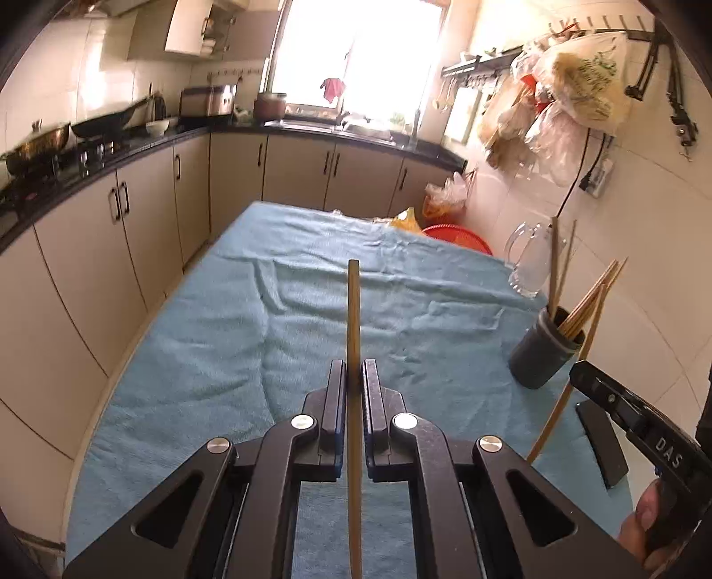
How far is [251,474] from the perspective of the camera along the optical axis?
6.1cm

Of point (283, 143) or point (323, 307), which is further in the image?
point (283, 143)

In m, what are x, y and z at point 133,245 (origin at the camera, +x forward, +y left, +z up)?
(0.827, 0.890, 0.208)

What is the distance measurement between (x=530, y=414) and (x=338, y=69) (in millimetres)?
2133

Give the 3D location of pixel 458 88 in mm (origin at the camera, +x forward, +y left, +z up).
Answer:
(1297, -676, 1344)

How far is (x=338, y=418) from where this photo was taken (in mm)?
82

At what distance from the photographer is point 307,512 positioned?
0.545ft

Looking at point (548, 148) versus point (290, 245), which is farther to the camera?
point (548, 148)

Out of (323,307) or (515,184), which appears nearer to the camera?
(323,307)

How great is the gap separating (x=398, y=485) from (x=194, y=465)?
8.15 inches

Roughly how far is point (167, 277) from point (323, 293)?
3.945 feet

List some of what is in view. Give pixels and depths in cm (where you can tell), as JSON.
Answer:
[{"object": "blue cloth", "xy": [221, 348], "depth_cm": 26.8}, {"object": "clear glass mug", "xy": [529, 257]}, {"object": "dark utensil cup", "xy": [544, 352], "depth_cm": 28.7}, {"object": "wooden chopstick", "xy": [353, 311]}]

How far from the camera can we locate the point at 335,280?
403 mm

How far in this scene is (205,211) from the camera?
1.45m

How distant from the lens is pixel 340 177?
54.48 inches

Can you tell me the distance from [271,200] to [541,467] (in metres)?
1.62

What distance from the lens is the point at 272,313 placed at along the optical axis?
32.4 cm

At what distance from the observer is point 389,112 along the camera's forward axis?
5.265ft
